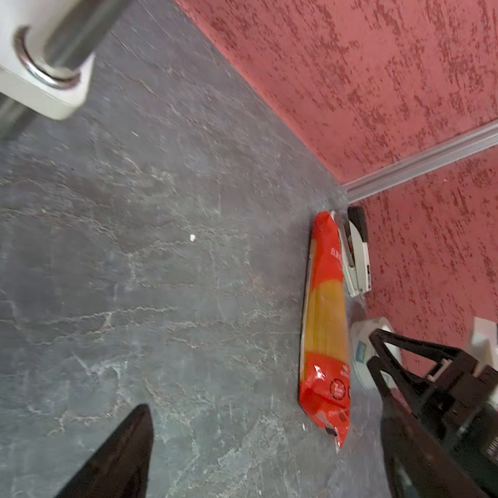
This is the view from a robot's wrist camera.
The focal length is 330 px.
Determine the length of the orange bag at column 324, row 340.
A) 14.0 cm
B) 27.9 cm

B

Report the depth value at the orange bag at column 324, row 340.
A) 41.0 cm
B) 75.5 cm

A

